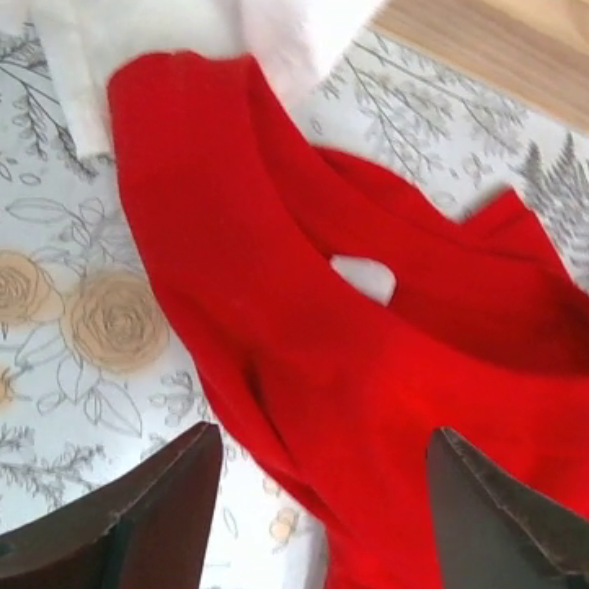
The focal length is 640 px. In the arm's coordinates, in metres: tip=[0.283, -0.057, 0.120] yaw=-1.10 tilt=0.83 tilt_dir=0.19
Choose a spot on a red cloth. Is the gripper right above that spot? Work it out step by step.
Red cloth: pixel (333, 382)
Spot straight below the gripper: (258, 397)
Error right in the image ≈ 0.023 m
Error up in the image ≈ 0.006 m
Image right, in the arm's axes = (cos(yaw), sin(yaw)) = (cos(-1.10), sin(-1.10)) = (0.454, -0.891)
Image up, in the arm's axes = (-sin(yaw), cos(yaw)) = (0.891, 0.454)
Move = error right × image right + error up × image up = 0.023 × (0.454, -0.891) + 0.006 × (0.891, 0.454) = (0.016, -0.018) m
New position = tip + move = (0.283, -0.057) + (0.016, -0.018) = (0.299, -0.075) m
Length of the move = √(0.016² + (-0.018)²) = 0.024 m
Lined up (within 0.02 m)? 0.024 ≥ 0.02, so no
